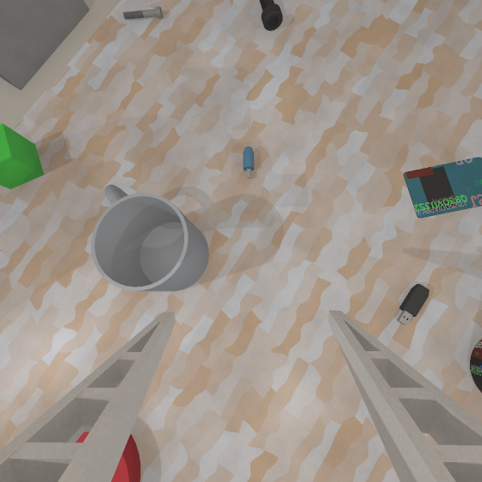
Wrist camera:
The plug at column 412, row 303 sits 22.9cm from the gripper's fingertips.
Counting only the direction the gripper points, the bolt at column 271, row 15 is ahead of the jaw tips by 29.4cm.
Along the gripper's own axes, the block is offset from the fingertips by 25.5cm to the left, 6.4cm up and 21.0cm forward.
In the gripper frame, the vertical correction needed to align with the card is 3.5cm up.
Aligning the TCP with the mug requires a shift to the left.
To center the bolt at column 144, row 14 on the tool axis, the gripper moves 14.0cm to the left and 24.9cm up.
In the end effector's own frame, reaching the plug at column 248, row 161 takes a move of 0.2cm to the left, 6.2cm up and 22.2cm forward.
Centering the tool tip on the bolt at column 271, row 15 calls for a sideways translation of 2.5cm to the right.
